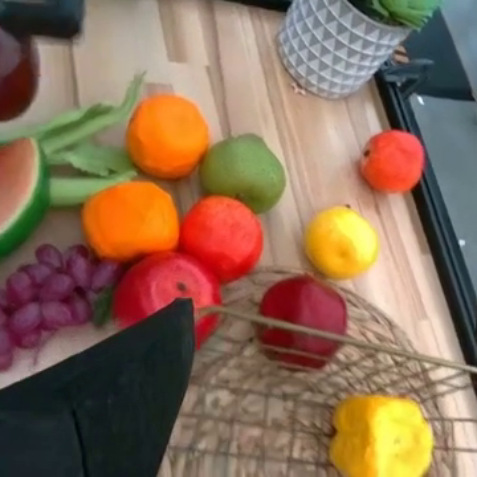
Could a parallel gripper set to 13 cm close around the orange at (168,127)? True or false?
true
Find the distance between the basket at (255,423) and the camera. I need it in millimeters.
The camera sees the basket at (255,423) at a depth of 372 mm.
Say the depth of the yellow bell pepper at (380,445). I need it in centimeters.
The z-distance from the camera to the yellow bell pepper at (380,445) is 34.0 cm.
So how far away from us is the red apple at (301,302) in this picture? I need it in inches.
The estimated depth of the red apple at (301,302) from the camera is 13.8 in.
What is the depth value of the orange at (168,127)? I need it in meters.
From the viewpoint of this photo, the orange at (168,127) is 0.370 m away.
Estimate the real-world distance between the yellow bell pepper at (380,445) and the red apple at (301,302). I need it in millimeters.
The distance separating the yellow bell pepper at (380,445) and the red apple at (301,302) is roughly 129 mm.
